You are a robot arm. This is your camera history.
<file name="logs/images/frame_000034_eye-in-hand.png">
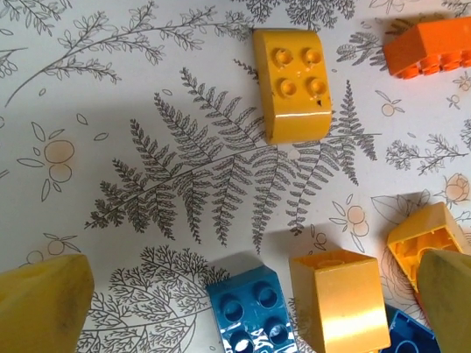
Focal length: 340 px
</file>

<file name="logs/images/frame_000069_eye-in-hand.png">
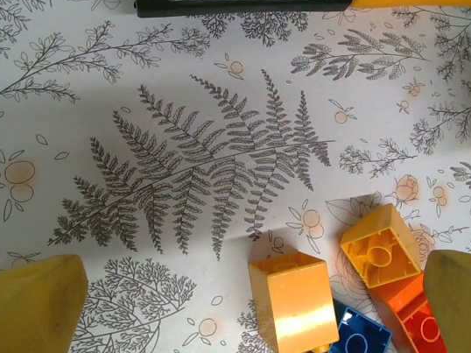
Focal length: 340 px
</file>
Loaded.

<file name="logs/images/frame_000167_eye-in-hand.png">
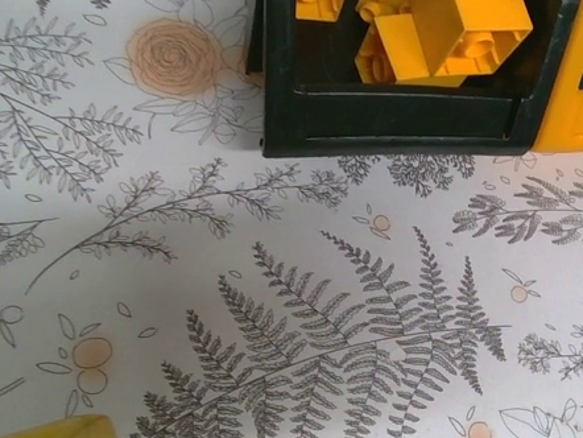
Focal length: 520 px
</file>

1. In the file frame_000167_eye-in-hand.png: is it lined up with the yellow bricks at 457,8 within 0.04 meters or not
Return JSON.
{"estimate": false}
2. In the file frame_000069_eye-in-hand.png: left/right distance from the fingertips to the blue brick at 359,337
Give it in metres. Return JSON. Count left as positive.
{"left_m": -0.057}
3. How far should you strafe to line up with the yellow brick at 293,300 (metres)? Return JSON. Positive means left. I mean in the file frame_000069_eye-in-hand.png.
{"left_m": -0.019}
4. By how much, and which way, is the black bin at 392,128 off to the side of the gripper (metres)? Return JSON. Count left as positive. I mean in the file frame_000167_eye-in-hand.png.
{"left_m": -0.009}
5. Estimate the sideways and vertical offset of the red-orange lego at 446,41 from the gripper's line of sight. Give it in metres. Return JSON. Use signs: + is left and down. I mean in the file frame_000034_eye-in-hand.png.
{"left_m": -0.107, "down_m": -0.041}
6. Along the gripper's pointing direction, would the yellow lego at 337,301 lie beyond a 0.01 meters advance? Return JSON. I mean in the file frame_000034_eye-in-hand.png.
{"estimate": true}
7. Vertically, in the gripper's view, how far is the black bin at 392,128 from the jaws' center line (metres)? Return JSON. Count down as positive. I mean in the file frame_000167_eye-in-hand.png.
{"down_m": -0.025}
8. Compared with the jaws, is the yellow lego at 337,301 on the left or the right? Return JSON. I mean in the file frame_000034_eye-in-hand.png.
{"estimate": "right"}
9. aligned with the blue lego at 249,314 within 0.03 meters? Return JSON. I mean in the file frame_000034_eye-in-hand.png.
{"estimate": false}
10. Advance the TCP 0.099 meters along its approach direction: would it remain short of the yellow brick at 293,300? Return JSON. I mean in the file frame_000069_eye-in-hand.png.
{"estimate": false}
